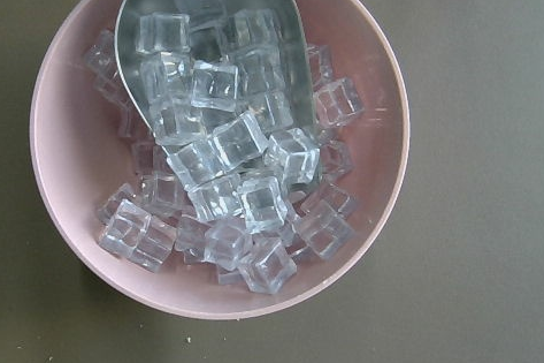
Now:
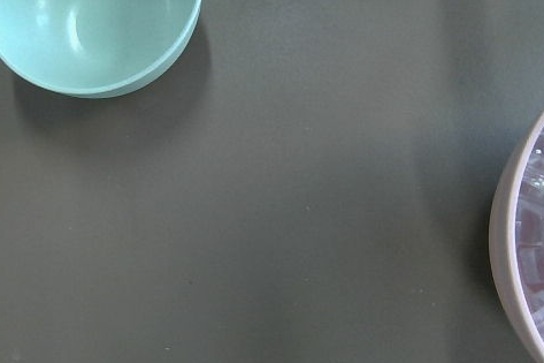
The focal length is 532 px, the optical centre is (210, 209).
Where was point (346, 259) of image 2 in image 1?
[3, 146]
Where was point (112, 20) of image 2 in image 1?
out of view
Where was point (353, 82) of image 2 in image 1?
out of view
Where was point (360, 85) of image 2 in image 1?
out of view
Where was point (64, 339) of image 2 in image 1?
out of view
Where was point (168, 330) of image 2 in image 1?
out of view
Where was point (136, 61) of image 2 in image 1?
out of view
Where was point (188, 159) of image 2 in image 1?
out of view
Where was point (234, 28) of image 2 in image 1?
out of view
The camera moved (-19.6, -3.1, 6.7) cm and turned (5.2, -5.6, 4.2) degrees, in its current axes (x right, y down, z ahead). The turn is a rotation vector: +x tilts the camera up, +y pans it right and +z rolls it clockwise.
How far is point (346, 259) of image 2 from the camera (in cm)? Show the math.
Same point in image 1: (3, 146)
Lens distortion: small
Without the rotation = (3, 146) rotated by (-5.2, 5.6, -4.2) degrees = (60, 209)
Shift in x = 60 - 346 = -286 px
Pixels from centre = 60 - 210 = -150 px
Depth = (focal length * move right - pixels from centre * move ahead) / shift = (532 * (-19.6) - (-150) * 6.7) / (-286) = (-10427.2 - (-1005)) / (-286) = -9422.2 / (-286) = 32.9 cm
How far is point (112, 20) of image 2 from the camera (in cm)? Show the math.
Same point in image 1: out of view, so can't triangulate
Depth ≈ 35.1 cm
